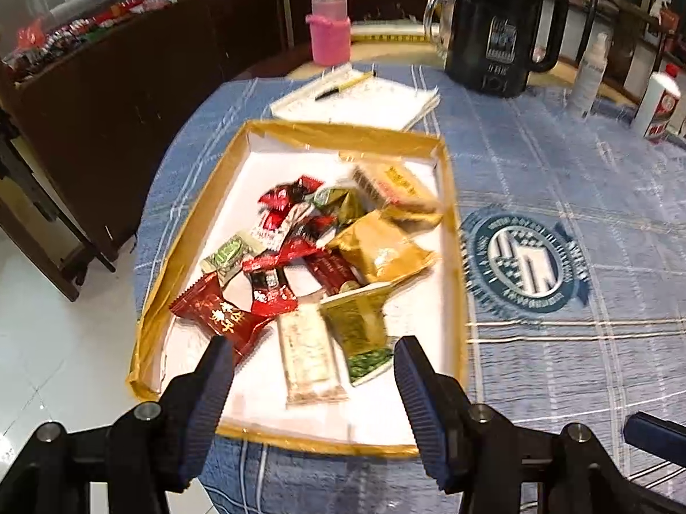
Would a line sliding down from the top of the photo reach the gold pouch before the spray bottle at [590, 72]?
No

If your eyes travel down the frame, which of the gold pouch or the black jug is the final one they meet?
The gold pouch

Going straight to the red packet at [218, 317] from the green packet at [362, 331], does the wrist move toward the image's left or right side?
Left

To pass between the spray bottle at [590, 72] and the green packet at [362, 331] without going around either, which side of the green packet at [362, 331] should the fingers skim past, left or right?
Right

The red packet at [218, 317] is not as close as the gold pouch to which side edge of the photo, left or right?
Right

